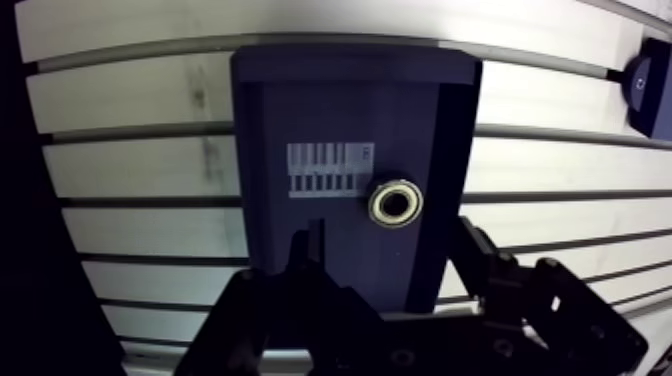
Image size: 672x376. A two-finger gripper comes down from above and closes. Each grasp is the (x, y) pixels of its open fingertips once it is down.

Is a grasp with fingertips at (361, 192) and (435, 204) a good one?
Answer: No

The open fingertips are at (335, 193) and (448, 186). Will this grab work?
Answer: No

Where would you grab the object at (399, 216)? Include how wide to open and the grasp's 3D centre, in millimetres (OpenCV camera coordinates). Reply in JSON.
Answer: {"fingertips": [[390, 239], [393, 152]], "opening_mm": 63, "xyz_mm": [44, 4, 236]}

